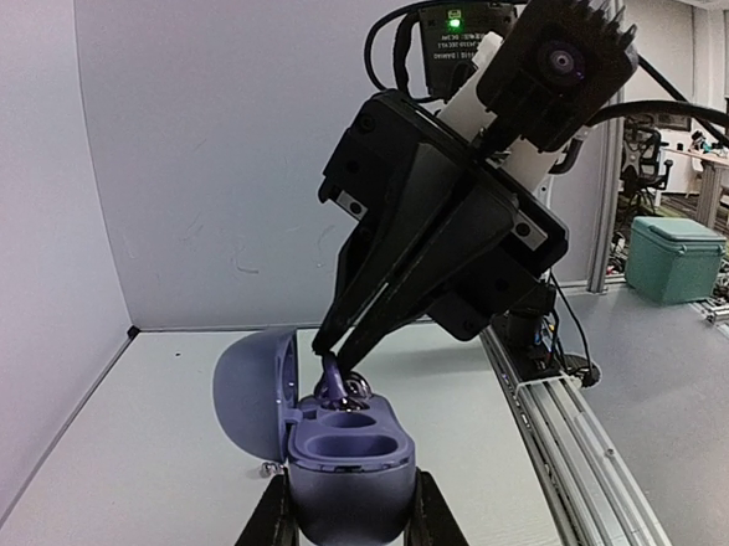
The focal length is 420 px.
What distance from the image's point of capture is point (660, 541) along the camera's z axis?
0.32m

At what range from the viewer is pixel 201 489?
461 mm

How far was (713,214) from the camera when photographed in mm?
2683

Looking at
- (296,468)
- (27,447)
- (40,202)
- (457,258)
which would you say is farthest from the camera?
(40,202)

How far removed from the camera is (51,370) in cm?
56.1

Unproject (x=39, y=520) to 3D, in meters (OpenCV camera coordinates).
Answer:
(-0.430, 0.329, 0.372)

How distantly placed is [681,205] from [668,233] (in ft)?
13.41

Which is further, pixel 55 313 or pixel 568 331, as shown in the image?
pixel 568 331

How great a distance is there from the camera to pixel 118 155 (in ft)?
2.34

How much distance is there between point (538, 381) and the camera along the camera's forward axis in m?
0.61

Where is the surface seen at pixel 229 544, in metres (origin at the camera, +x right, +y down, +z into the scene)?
(-0.150, 0.304, 0.387)

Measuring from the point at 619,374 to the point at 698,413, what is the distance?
0.516 feet

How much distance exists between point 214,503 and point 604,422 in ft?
1.76

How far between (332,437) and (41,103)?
77.7 cm

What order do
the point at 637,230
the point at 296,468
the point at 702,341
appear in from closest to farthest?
the point at 296,468, the point at 702,341, the point at 637,230

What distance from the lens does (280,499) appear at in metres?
0.07

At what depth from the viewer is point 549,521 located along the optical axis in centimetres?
39.0

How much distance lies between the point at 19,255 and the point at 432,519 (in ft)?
2.31

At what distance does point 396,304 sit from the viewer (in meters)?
0.12

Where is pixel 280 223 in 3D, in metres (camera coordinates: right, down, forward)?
(-0.162, -0.094, 0.794)

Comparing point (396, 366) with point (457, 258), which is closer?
point (457, 258)

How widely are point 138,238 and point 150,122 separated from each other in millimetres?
243

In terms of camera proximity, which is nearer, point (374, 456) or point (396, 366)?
point (374, 456)
